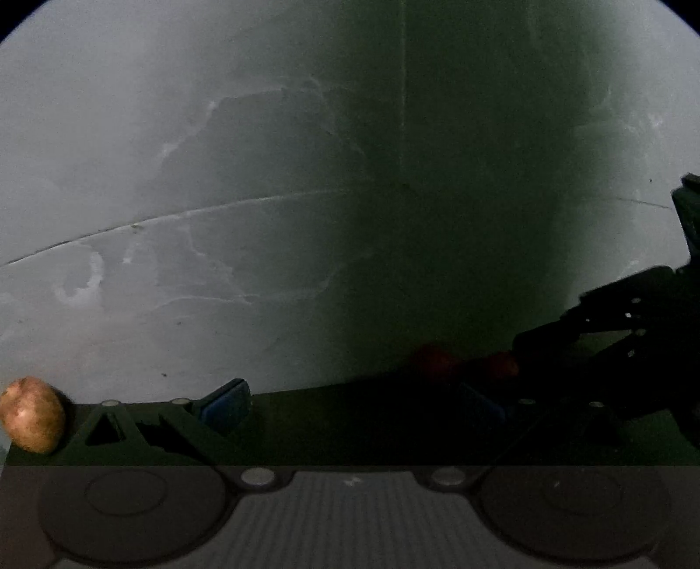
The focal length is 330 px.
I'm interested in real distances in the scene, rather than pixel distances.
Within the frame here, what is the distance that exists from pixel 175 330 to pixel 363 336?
13.1cm

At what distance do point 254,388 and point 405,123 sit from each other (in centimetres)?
21.0

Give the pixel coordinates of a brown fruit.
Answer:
(32, 414)

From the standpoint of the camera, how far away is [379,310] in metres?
0.218

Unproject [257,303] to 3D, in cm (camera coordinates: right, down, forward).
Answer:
(-6.0, 0.1, 19.5)

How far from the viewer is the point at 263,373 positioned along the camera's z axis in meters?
0.230

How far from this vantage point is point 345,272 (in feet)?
0.642

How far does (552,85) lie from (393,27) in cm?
11.1

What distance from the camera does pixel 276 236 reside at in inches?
6.81

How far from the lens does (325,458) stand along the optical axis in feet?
0.618

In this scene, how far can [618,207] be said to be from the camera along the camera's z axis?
210mm

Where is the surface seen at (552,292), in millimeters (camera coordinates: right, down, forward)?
(175, -9, 247)

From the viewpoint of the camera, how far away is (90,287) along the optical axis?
15.9 centimetres

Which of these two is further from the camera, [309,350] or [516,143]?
[309,350]

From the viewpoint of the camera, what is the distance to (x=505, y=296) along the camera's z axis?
237 mm

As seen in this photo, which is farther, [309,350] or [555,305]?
[555,305]

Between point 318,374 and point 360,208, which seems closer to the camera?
point 360,208

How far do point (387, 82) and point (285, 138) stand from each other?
60 millimetres
